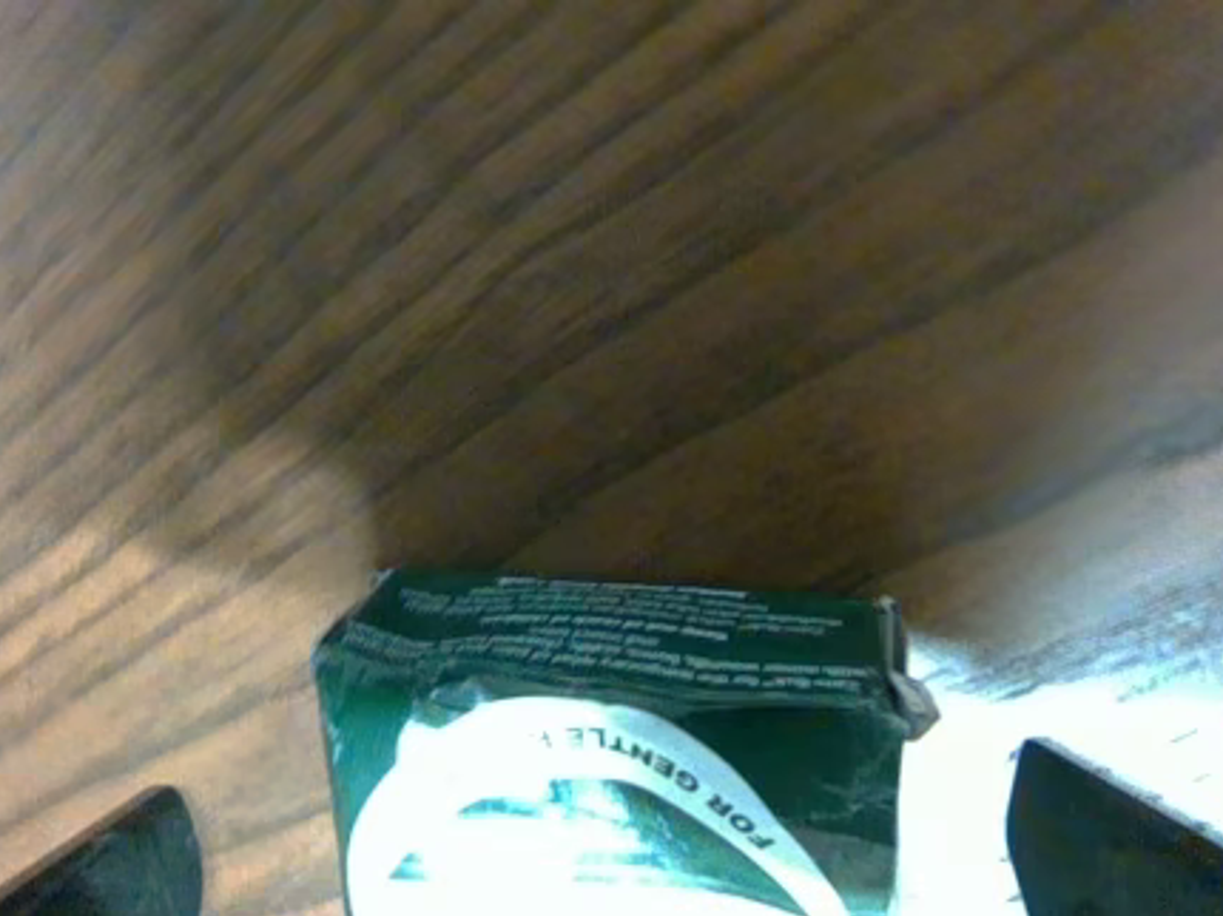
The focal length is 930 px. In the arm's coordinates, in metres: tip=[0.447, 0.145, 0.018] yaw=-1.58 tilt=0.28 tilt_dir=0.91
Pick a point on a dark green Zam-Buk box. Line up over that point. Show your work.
Dark green Zam-Buk box: at (618, 743)
Where the gripper would land: (572, 847)
Gap right in the picture ~ 0.006 m
Gap up in the picture ~ 0.016 m
Picture right, in the arm's axes = (cos(yaw), sin(yaw)) = (cos(-1.58), sin(-1.58)) = (-0.009, -1.000)
Picture up, in the arm's axes = (-sin(yaw), cos(yaw)) = (1.000, -0.009)
Move = gap right * picture right + gap up * picture up = 0.006 * (-0.009, -1.000) + 0.016 * (1.000, -0.009) = (0.016, -0.006) m
New position = tip + move = (0.447, 0.145) + (0.016, -0.006) = (0.463, 0.139) m
Distance to move = sqrt(0.016**2 + (-0.006)**2) = 0.017 m
Lined up before moving (within 0.02 m)? 0.017 < 0.02, so yes
